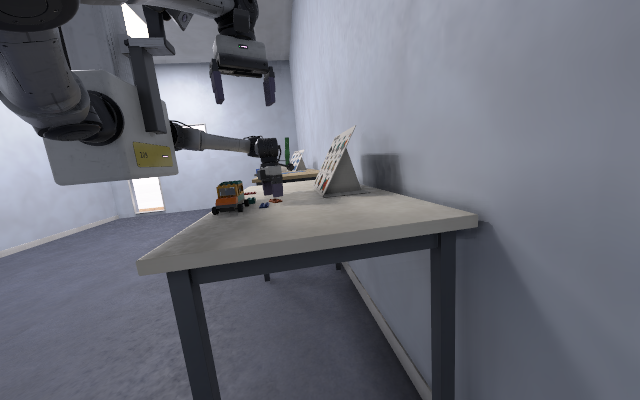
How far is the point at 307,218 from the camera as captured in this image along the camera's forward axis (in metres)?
0.601

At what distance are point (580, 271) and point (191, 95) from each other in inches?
252.05

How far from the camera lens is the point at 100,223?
484.7 cm

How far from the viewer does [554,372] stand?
0.399 meters

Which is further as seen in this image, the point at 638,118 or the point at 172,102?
the point at 172,102

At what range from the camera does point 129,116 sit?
25.06 inches

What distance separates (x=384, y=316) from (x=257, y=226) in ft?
3.077

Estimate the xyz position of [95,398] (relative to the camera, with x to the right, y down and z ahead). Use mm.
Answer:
(-947, 837, 978)

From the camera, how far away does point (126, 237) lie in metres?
3.603

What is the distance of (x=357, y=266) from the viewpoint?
1575 mm

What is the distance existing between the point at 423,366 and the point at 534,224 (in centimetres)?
71.3

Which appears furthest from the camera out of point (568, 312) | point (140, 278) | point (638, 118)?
point (140, 278)

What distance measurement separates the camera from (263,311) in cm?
146.1

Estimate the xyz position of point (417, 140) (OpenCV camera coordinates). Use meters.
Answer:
(0.303, -0.185, 0.721)

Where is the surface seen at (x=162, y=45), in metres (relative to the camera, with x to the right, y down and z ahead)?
(-0.459, -0.450, 0.676)

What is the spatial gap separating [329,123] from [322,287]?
1297 millimetres

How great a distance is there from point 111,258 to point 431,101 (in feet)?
11.672

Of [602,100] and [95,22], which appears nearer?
[602,100]

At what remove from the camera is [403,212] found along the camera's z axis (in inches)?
22.57

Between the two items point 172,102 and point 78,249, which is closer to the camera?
point 78,249

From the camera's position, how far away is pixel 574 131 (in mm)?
335

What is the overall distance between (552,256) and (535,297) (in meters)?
0.089

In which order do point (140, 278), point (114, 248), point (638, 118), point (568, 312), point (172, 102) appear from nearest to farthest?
point (638, 118) → point (568, 312) → point (140, 278) → point (114, 248) → point (172, 102)
